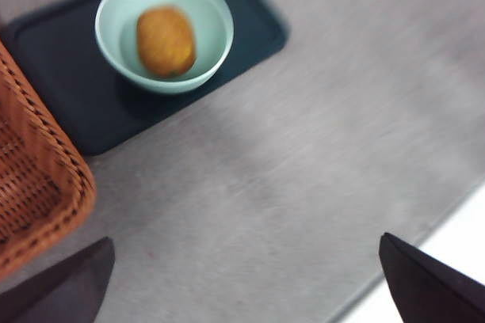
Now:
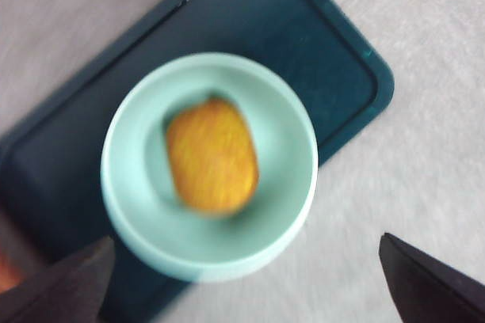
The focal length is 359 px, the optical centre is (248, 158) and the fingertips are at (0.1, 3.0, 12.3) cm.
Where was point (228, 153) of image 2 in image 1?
[177, 29]
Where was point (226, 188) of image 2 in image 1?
[173, 49]
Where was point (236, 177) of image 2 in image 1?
[180, 44]
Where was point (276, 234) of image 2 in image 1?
[196, 75]
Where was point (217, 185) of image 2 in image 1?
[167, 45]
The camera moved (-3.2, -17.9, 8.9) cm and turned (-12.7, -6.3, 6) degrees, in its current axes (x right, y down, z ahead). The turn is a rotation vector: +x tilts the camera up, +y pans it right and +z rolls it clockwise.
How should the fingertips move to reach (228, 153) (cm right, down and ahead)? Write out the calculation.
Same point in image 1: (177, 29)
Lens distortion: small
With the camera's turn undone = (177, 29) rotated by (12.7, 6.3, -6) degrees = (193, -59)
Parallax in y = -59 − 153 = -212 px
Pixels from centre = -59 − 158 = -217 px
Depth = (focal length × move down − pixels from centre × move ahead) ÷ parallax = (359 × (-17.9) − (-217) × 8.9) ÷ (-212) = (-6426.1 − (-1931.3)) ÷ (-212) = -4494.8 ÷ (-212) = 21.2 cm
Right of the camera = (x − centre x) × depth ÷ focal length = (228 − 248) × 21.2 ÷ 359 = -1.2 cm
Down from the camera = (y − centre y) × depth ÷ focal length = (153 − 158) × 21.2 ÷ 359 = -0.3 cm
Offset = (right, down, depth) − fingertips = (-1.2, -0.3, 21.2) − (0.1, 3.0, 12.3) = (-1.3, -3.3, 8.9) cm
If I closed now, would that point be between the fingertips? no
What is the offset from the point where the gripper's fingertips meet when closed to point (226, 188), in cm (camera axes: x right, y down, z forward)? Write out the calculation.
Same point in image 1: (173, 49)
Lens distortion: small
With the camera's turn undone = (173, 49) rotated by (12.7, 6.3, -6) degrees = (192, -35)
Parallax in y = -35 − 188 = -223 px
Pixels from centre = -35 − 158 = -193 px
Depth = (focal length × move down − pixels from centre × move ahead) ÷ parallax = (359 × (-17.9) − (-193) × 8.9) ÷ (-223) = (-6426.1 − (-1717.7)) ÷ (-223) = -4708.4 ÷ (-223) = 21.1 cm
Right of the camera = (x − centre x) × depth ÷ focal length = (226 − 248) × 21.1 ÷ 359 = -1.3 cm
Down from the camera = (y − centre y) × depth ÷ focal length = (188 − 158) × 21.1 ÷ 359 = 1.8 cm
Offset = (right, down, depth) − fingertips = (-1.3, 1.8, 21.1) − (0.1, 3.0, 12.3) = (-1.4, -1.2, 8.8) cm
If I closed now, would that point be between the fingertips? no
